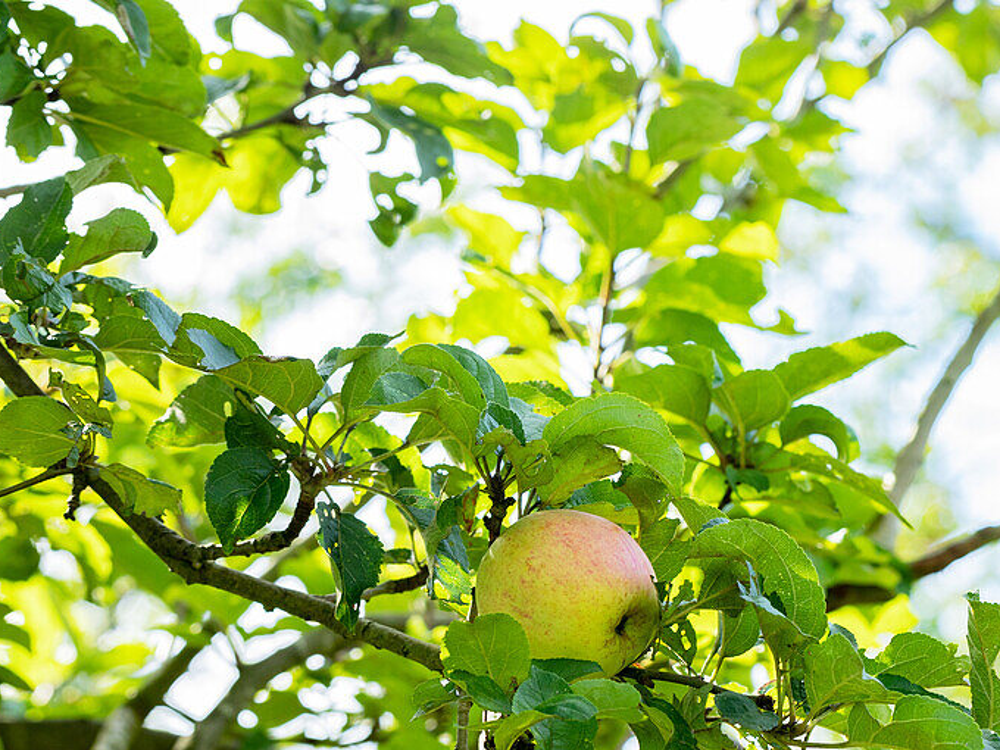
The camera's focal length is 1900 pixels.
Q: How far back from the lens is the apple? Use cm.
A: 73.3
Q: please estimate depth for pixel (x=134, y=83)
Use cm.
A: 102.7
Q: Am I right that pixel (x=530, y=561) is closer to the camera than pixel (x=156, y=96), or not? True or false?
A: True.
Q: Straight-line distance, pixel (x=156, y=96) to the apple at (x=572, y=588)? Use cm.
A: 48.5
Q: What is the distance between the camera and pixel (x=637, y=431)? Use cm.
A: 75.0
